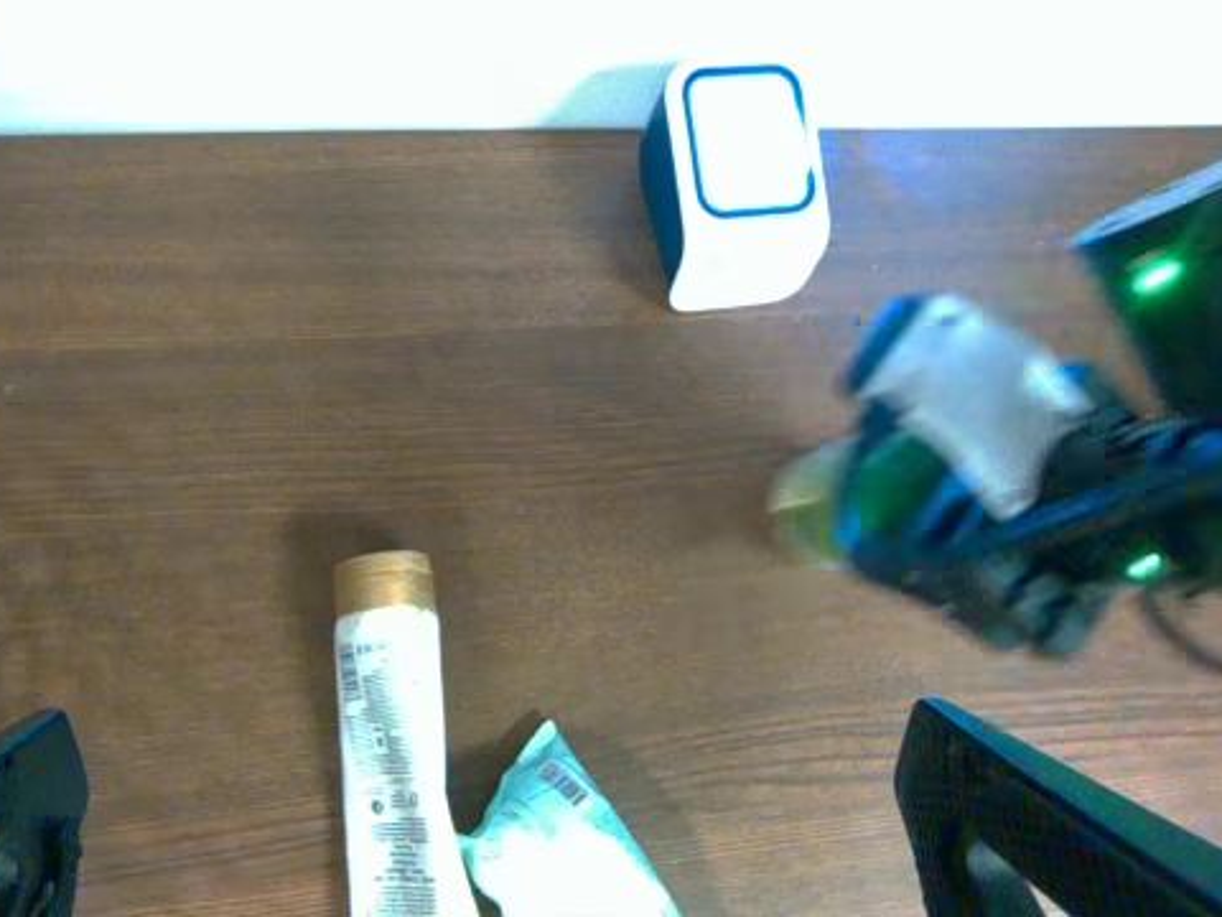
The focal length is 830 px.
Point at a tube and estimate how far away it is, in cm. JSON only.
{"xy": [406, 869], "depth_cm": 34.7}
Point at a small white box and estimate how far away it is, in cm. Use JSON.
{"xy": [734, 189], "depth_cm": 45.7}
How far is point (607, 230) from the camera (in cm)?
52.1
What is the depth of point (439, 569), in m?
0.434
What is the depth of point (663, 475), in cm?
46.9
